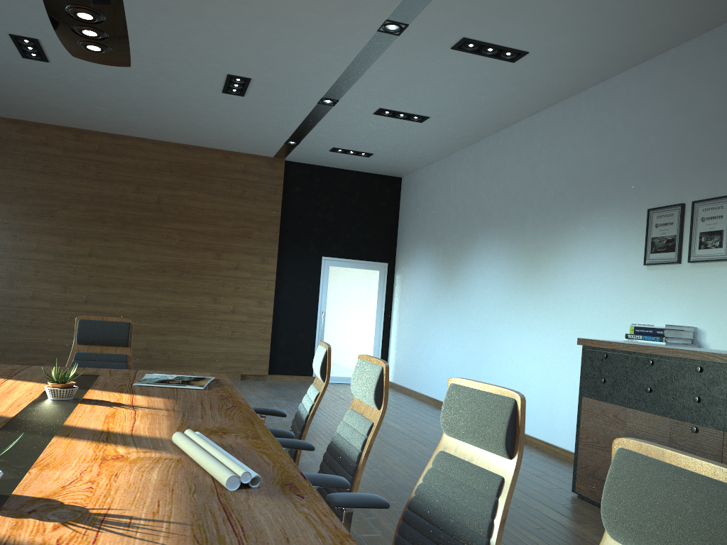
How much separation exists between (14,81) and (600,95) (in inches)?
262

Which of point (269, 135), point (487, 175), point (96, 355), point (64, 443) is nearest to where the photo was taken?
point (64, 443)

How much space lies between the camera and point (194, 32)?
5704 millimetres

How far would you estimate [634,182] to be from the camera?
5.60 meters

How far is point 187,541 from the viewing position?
1374 mm

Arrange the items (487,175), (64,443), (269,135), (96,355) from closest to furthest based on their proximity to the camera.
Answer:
(64,443)
(96,355)
(487,175)
(269,135)

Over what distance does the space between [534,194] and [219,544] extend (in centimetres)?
640

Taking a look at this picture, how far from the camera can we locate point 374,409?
8.83 ft

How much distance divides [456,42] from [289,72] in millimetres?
1885

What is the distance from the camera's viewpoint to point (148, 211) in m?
9.83

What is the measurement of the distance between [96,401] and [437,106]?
5475 mm

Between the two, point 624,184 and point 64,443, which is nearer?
point 64,443

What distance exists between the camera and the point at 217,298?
33.4 ft

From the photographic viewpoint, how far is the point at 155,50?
6.21 metres

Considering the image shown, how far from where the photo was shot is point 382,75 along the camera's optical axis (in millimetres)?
6405

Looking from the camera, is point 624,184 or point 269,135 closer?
point 624,184

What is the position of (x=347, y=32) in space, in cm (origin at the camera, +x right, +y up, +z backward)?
(-14, 234, -547)

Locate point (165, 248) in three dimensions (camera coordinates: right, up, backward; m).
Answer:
(-3.12, 0.84, -9.92)

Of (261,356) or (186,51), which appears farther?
(261,356)

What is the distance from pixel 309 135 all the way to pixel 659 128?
4903mm

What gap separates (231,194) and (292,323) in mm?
2367

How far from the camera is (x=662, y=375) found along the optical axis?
415cm

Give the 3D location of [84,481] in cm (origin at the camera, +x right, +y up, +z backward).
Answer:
(-77, -50, -174)
